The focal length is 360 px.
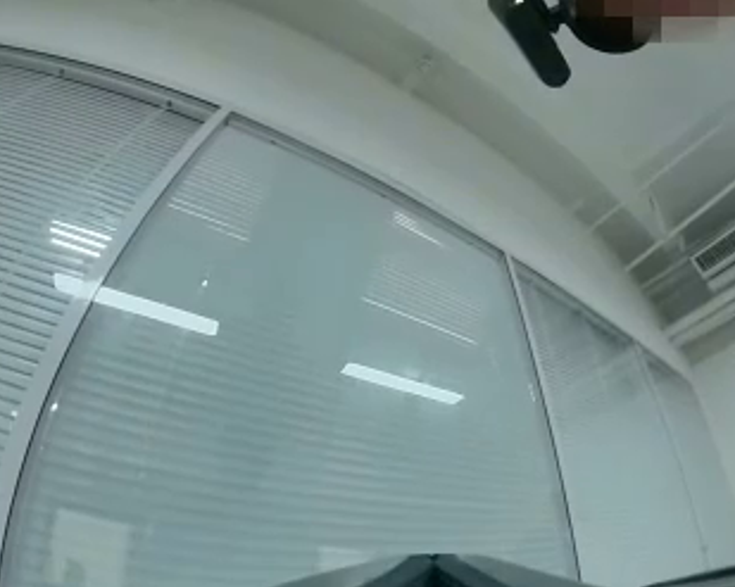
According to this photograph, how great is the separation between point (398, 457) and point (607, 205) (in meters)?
2.687

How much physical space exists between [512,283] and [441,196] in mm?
431

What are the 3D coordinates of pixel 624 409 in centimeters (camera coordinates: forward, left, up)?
(121.4, -107.7, -45.6)

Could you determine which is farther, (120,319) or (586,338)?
(586,338)

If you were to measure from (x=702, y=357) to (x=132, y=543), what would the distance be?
359.1cm

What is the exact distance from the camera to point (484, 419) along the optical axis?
79.9 cm

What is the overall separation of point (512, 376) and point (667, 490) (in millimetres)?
1035

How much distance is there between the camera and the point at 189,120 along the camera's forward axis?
942 millimetres

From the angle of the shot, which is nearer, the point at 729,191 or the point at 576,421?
the point at 576,421

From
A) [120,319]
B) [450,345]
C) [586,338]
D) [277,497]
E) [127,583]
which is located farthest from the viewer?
[586,338]

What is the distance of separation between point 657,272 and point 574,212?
1.171m

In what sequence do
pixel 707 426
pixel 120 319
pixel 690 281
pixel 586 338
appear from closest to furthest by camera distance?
pixel 120 319
pixel 586 338
pixel 707 426
pixel 690 281

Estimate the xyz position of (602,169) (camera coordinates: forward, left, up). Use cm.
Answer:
(220.9, -160.2, 94.3)

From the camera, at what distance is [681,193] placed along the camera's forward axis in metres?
2.156

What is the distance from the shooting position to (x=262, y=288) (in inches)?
28.78

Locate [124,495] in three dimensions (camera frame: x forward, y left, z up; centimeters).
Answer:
(40.5, 34.5, -25.7)

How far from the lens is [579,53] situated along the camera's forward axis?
1724 mm

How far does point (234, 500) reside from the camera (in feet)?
1.533

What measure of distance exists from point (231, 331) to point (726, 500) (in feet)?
9.666

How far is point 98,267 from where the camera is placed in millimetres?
584

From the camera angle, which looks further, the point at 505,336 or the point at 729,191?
the point at 729,191

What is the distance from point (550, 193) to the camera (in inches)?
93.23

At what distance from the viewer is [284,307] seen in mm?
728
